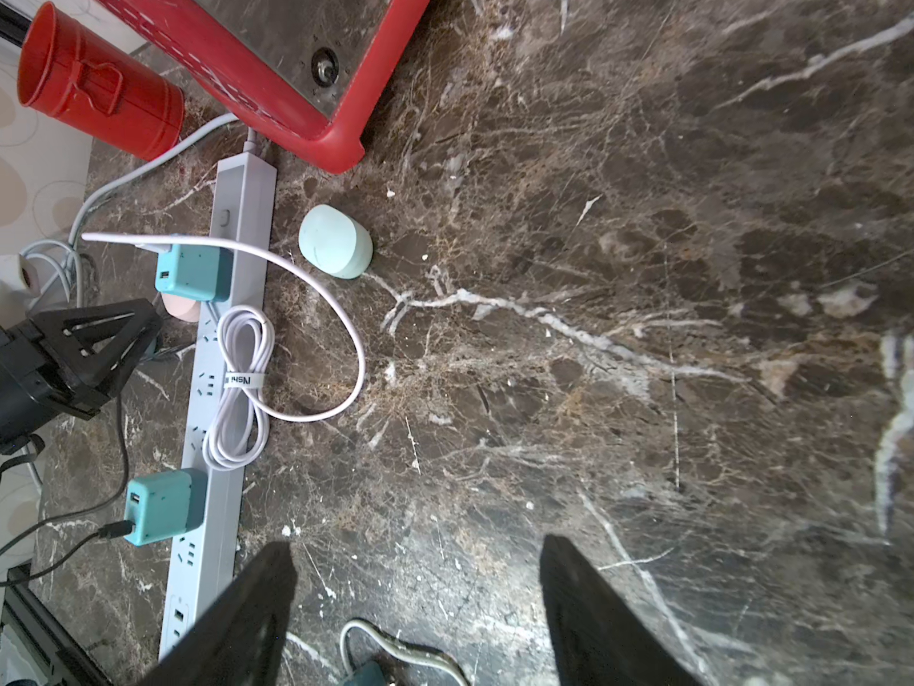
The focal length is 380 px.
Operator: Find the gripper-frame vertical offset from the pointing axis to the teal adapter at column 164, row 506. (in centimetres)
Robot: down by 13.5 centimetres
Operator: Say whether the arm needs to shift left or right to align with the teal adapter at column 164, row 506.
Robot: left
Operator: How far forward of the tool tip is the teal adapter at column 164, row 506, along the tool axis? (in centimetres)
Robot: 13.4 centimetres
